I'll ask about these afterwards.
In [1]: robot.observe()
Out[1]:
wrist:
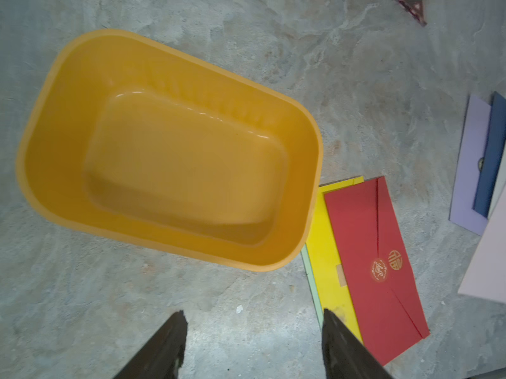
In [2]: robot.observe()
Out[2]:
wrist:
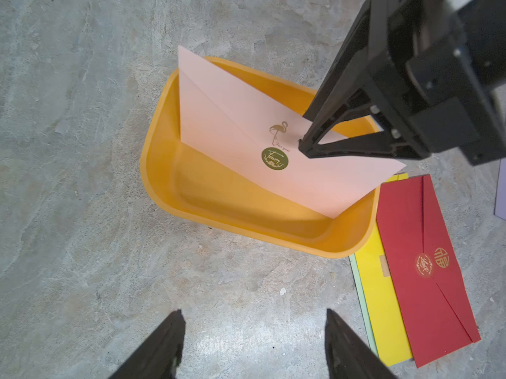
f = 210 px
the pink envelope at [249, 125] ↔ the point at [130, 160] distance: 0.154 metres.
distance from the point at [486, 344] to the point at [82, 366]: 0.501 metres.
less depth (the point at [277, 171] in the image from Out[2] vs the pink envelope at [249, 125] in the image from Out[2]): The pink envelope at [249, 125] in the image from Out[2].
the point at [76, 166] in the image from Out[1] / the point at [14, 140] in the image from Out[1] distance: 0.061 metres.
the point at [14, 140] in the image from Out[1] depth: 0.209 metres.
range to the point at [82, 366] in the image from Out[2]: 0.218 metres.
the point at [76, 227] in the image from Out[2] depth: 0.241 metres.
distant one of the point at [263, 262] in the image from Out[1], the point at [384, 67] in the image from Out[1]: The point at [384, 67] in the image from Out[1].
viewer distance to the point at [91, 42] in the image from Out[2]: 0.281 metres.
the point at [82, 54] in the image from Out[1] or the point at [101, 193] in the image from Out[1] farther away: The point at [101, 193] in the image from Out[1].
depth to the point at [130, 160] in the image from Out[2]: 0.260 metres.
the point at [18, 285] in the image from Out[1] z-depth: 0.196 metres.
